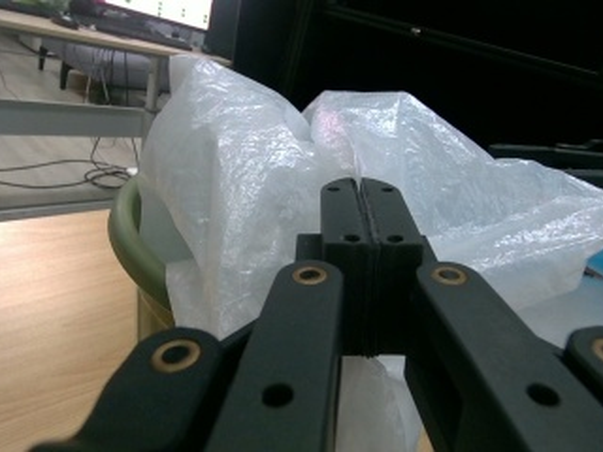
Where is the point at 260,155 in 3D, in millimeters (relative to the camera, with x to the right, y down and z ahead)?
(-13, -23, 137)

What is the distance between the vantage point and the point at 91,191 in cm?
195.0

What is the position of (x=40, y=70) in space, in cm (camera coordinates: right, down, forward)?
(-223.6, -133.9, 366.8)

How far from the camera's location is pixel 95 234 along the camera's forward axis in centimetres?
53.4

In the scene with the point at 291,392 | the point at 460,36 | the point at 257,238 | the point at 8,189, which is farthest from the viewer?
the point at 8,189

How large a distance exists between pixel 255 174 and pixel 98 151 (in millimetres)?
2533

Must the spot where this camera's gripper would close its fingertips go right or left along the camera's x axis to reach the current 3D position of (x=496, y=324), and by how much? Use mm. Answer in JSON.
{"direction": "right", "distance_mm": 17}

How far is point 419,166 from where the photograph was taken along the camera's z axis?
147 mm

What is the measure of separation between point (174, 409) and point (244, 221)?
7.5 centimetres

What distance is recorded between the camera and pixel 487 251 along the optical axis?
12.0cm

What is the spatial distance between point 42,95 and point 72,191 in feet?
5.29

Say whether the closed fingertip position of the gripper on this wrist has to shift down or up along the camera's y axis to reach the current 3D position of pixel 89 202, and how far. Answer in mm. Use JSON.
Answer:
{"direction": "up", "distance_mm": 99}

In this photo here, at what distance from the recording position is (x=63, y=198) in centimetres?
183.3

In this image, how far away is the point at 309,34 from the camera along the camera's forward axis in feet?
5.08

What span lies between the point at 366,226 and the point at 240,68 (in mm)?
1775

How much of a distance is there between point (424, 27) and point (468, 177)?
131.7 cm

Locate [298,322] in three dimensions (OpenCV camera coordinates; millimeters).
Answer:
(0, 15, 63)

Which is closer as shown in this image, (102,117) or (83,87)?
(102,117)

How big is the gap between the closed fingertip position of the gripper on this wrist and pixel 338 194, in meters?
0.005

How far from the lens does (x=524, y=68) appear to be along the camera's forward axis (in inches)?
42.30

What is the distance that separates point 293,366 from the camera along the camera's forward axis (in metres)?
0.06

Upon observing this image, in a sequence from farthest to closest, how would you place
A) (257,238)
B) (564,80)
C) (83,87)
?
1. (83,87)
2. (564,80)
3. (257,238)

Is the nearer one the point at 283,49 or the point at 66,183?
the point at 283,49

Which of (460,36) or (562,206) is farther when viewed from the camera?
(460,36)

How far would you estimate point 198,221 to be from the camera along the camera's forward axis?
144 millimetres

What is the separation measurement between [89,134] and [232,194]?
2029 mm

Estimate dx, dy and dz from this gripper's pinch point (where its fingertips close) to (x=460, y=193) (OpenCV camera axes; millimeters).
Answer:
(44, -7, 34)
